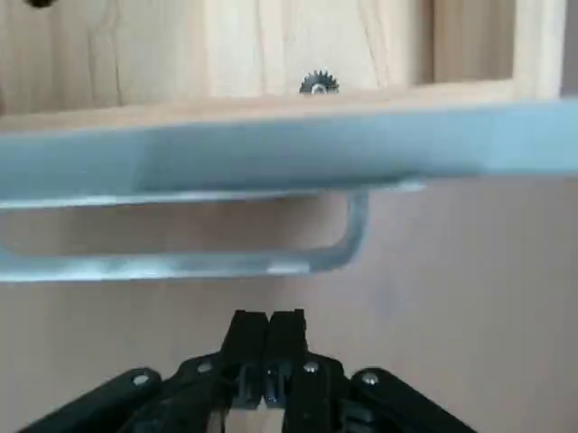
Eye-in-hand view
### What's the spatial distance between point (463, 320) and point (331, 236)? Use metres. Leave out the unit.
0.174

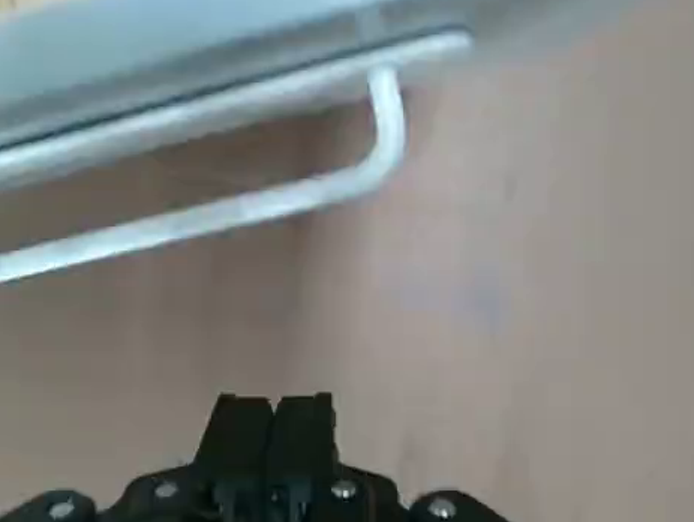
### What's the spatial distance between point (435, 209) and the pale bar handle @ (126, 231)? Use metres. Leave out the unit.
0.281

